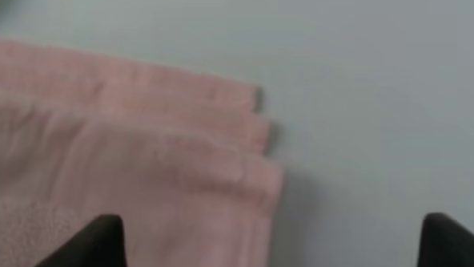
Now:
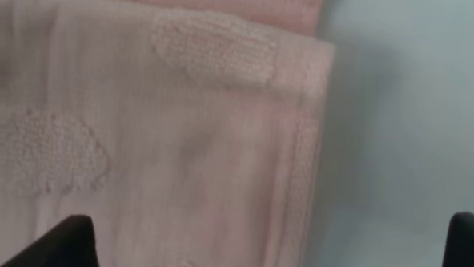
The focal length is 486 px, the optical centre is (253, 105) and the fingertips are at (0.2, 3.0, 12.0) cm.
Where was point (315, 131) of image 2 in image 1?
[268, 228]
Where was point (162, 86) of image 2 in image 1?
[156, 184]
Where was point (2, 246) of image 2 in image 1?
out of view
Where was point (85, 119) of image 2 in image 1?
[82, 213]
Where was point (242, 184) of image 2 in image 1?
out of view
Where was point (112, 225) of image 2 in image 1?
out of view
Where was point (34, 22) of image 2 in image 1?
[62, 130]
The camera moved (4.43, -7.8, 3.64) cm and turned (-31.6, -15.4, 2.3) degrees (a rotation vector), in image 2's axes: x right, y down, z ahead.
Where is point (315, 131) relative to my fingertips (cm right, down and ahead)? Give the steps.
In image 1: (268, 228)
Lens distortion: small
With the camera's turn undone = (268, 228) rotated by (31.6, 15.4, -2.3) degrees = (408, -53)
Parallax in y = -53 - 131 = -184 px
Pixels from centre = -53 - 105 = -158 px
Depth = (focal length * move down - pixels from centre * move ahead) / parallax = (486 * (-7.8) - (-158) * 3.64) / (-184) = (-3790.8 - (-575.12)) / (-184) = -3215.68 / (-184) = 17.5 cm
Right of the camera = (x - centre x) * depth / focal length = (315 - 253) * 17.5 / 486 = 2.2 cm
Down from the camera = (y - centre y) * depth / focal length = (131 - 105) * 17.5 / 486 = 0.9 cm
From the fingertips = (right, down, depth) - fingertips = (2.2, 0.9, 17.5) - (0.2, 3.0, 12.0) = (2.0, -2.1, 5.5) cm
Between the fingers? no
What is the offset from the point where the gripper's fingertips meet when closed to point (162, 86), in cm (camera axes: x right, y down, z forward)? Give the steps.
In image 1: (156, 184)
Lens distortion: small
With the camera's turn undone = (156, 184) rotated by (31.6, 15.4, -2.3) degrees = (287, -94)
Parallax in y = -94 - 86 = -180 px
Pixels from centre = -94 - 105 = -199 px
Depth = (focal length * move down - pixels from centre * move ahead) / parallax = (486 * (-7.8) - (-199) * 3.64) / (-180) = (-3790.8 - (-724.36)) / (-180) = -3066.44 / (-180) = 17.0 cm
Right of the camera = (x - centre x) * depth / focal length = (162 - 253) * 17.0 / 486 = -3.2 cm
Down from the camera = (y - centre y) * depth / focal length = (86 - 105) * 17.0 / 486 = -0.7 cm
From the fingertips = (right, down, depth) - fingertips = (-3.2, -0.7, 17.0) - (0.2, 3.0, 12.0) = (-3.4, -3.7, 5.0) cm
Between the fingers? no
